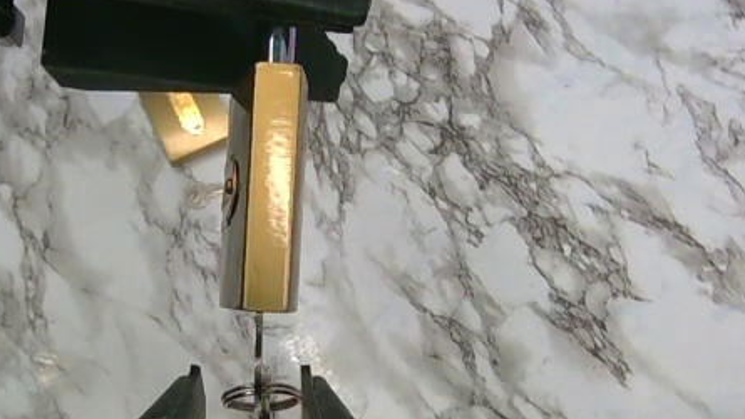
- Camera distance of the padlock located at (270, 193) (meters)?
- about 0.120 m
- What side-to-side motion aligns the claw with the padlock located at (270, 193) (meters)?
- right 0.005 m
